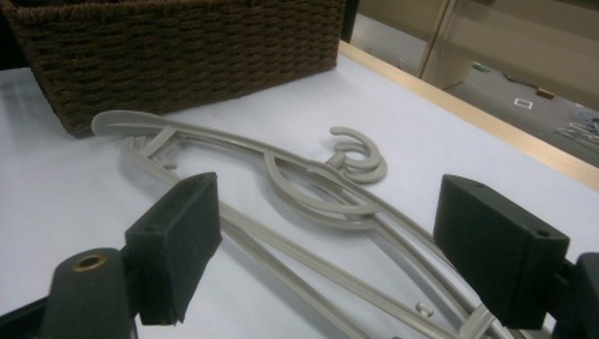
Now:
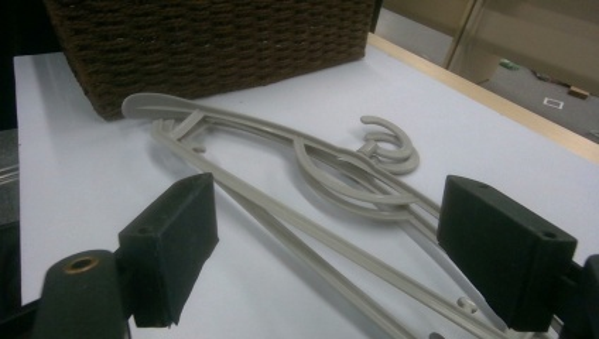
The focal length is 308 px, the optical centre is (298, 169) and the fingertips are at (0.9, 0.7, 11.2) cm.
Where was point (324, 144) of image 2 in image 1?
[293, 157]
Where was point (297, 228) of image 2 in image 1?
[267, 242]
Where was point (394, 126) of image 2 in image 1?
[363, 136]
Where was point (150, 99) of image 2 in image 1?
[120, 116]
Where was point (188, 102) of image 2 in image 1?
[159, 118]
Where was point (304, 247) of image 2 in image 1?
[273, 261]
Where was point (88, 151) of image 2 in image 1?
[56, 171]
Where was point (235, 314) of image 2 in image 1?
[207, 329]
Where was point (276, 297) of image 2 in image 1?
[246, 310]
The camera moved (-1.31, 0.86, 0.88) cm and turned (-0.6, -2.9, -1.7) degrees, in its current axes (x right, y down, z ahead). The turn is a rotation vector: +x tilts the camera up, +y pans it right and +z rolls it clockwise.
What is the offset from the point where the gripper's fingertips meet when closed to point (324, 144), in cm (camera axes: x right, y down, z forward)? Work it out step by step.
Match in image 1: (293, 157)
Lens distortion: small
With the camera's turn undone = (293, 157) rotated by (0.6, 2.9, 1.7) degrees = (309, 154)
Parallax in x = 309 - 324 = -15 px
Pixels from centre = 309 - 298 = 11 px
Depth = (focal length * move right - pixels from centre * move ahead) / parallax = (308 * (-1.31) - 11 * 0.88) / (-15) = (-403.48 - 9.68) / (-15) = -413.16 / (-15) = 27.5 cm
Right of the camera = (x - centre x) * depth / focal length = (324 - 298) * 27.5 / 308 = 2.3 cm
Down from the camera = (y - centre y) * depth / focal length = (144 - 169) * 27.5 / 308 = -2.2 cm
From the fingertips = (right, down, depth) - fingertips = (2.3, -2.2, 27.5) - (0.9, 0.7, 11.2) = (1.4, -2.9, 16.3) cm
Between the fingers? no
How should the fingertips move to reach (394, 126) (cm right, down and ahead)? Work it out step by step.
Match in image 1: (363, 136)
Lens distortion: small, but the shift is too small to rely on once the turn is undone
Depth by eye: about 33.0 cm
Right of the camera = (x - centre x) * depth / focal length = (394 - 298) * 33.0 / 308 = 10.3 cm
Down from the camera = (y - centre y) * depth / focal length = (126 - 169) * 33.0 / 308 = -4.6 cm
From the fingertips = (right, down, depth) - fingertips = (10.3, -4.6, 33.0) - (0.9, 0.7, 11.2) = (9.4, -5.3, 21.8) cm
Between the fingers? no
